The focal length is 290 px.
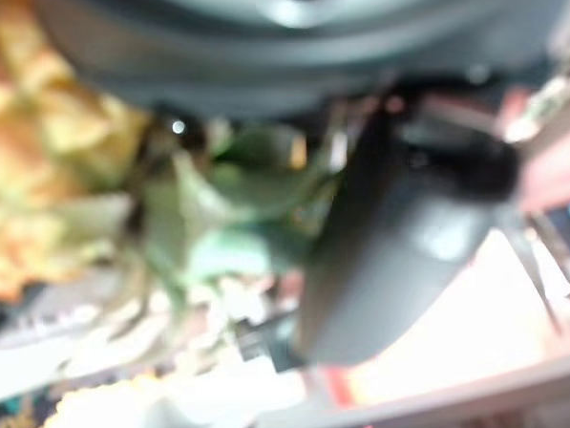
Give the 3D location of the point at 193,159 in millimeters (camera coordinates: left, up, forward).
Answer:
(33, 20, 108)

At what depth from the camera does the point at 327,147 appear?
100mm

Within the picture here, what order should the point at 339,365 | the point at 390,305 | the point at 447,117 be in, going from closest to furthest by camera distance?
the point at 447,117
the point at 390,305
the point at 339,365

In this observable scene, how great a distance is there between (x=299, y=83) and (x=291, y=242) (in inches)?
2.30

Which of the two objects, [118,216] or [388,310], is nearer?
[388,310]

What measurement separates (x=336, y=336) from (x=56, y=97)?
0.11 meters

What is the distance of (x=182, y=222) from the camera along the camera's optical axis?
0.11 meters

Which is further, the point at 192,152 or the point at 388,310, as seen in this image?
the point at 192,152

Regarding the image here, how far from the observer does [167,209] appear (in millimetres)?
108

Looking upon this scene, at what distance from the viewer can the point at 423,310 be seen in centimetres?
6.6

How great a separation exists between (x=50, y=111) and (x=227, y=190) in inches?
2.24

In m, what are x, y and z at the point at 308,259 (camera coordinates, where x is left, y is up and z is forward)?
(-0.008, -0.015, 0.092)

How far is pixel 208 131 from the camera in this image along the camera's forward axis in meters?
0.10

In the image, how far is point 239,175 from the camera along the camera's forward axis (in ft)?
0.37

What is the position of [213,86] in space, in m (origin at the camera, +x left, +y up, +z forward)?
(0.016, 0.029, 0.068)

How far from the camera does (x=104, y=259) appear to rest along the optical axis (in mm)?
110

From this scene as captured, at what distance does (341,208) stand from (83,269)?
4.18 inches

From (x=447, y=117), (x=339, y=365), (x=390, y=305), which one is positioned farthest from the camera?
(x=339, y=365)

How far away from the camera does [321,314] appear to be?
3.41 inches

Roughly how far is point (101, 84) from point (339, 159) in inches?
2.74

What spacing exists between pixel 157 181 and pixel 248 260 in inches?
1.69

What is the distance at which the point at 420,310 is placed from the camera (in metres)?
0.07
